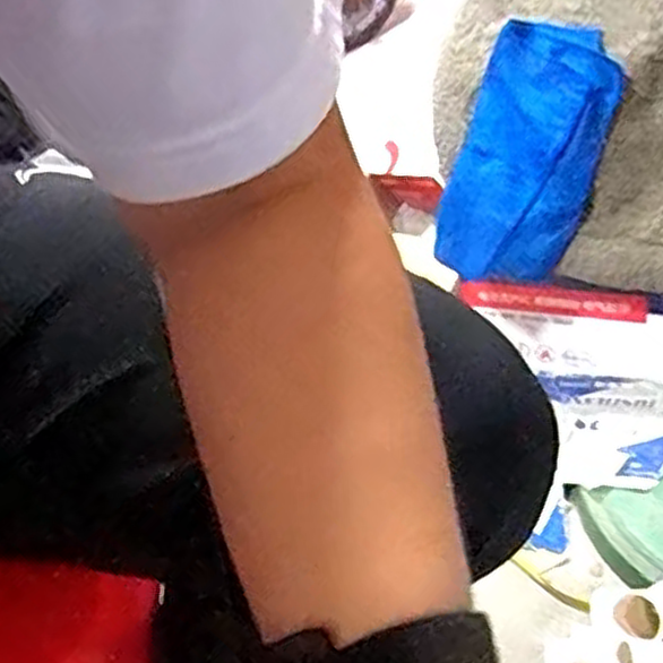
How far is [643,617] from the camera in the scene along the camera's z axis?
2.734 feet

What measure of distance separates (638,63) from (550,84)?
102mm

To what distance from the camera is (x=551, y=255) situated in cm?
105.0

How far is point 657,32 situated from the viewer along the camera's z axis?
962 millimetres

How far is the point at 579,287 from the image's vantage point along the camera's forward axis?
109.2 centimetres

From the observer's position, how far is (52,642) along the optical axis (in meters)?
0.404

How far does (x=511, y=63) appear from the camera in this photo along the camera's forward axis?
3.196 ft

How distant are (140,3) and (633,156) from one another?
0.839 metres

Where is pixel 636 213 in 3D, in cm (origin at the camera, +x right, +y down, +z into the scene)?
(35.3, -13.4, 97.5)

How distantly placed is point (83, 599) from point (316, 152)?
10.32 inches

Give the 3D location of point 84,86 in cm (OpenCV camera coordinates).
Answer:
(-6.7, -6.6, 23.9)

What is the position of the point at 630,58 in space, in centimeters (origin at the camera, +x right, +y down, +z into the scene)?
(34.0, -30.6, 96.9)

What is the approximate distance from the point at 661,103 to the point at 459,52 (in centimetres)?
24.8

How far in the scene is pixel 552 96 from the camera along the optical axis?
96.0cm

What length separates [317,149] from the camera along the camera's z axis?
0.273 meters

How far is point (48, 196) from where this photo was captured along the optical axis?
43.1 centimetres
